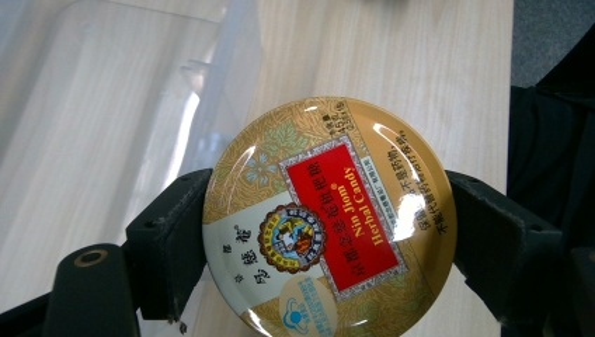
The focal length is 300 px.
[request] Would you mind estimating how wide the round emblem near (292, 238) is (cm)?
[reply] 1.7cm
